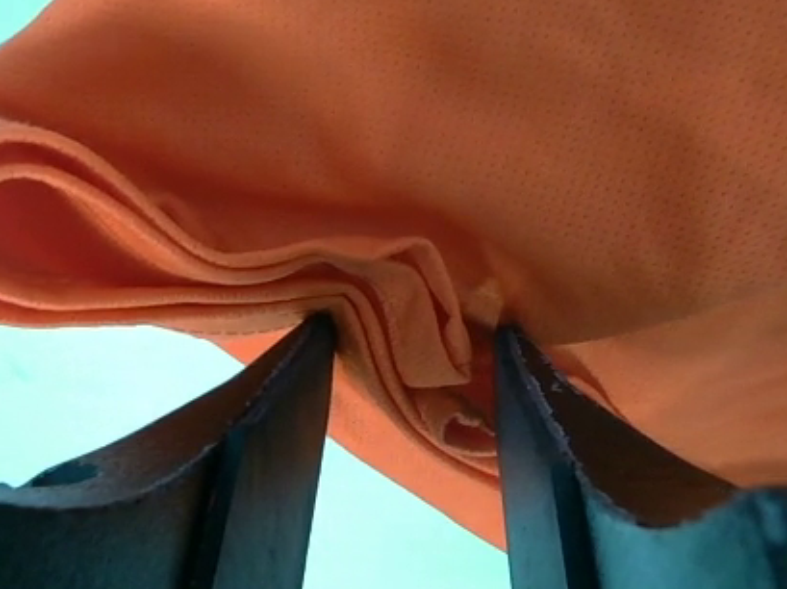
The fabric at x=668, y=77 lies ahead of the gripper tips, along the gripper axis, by 1.0 cm.
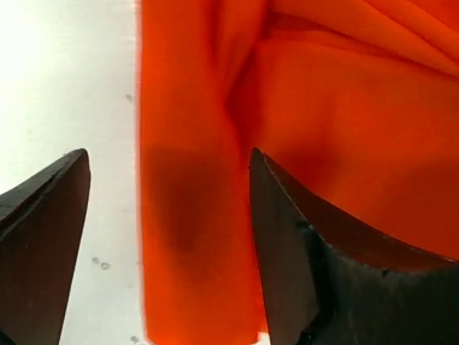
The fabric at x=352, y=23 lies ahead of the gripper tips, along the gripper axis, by 4.0 cm.
